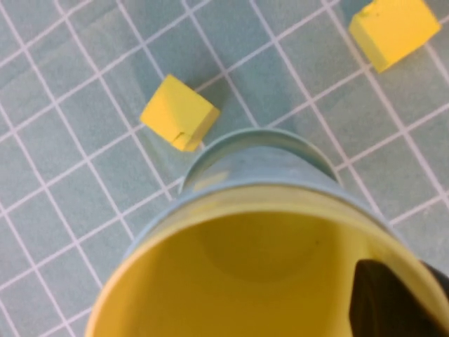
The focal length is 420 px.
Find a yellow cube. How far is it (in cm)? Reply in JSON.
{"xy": [177, 112], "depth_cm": 26.2}
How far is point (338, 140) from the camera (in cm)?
28.2
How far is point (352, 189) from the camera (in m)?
0.28
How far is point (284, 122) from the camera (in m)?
0.29
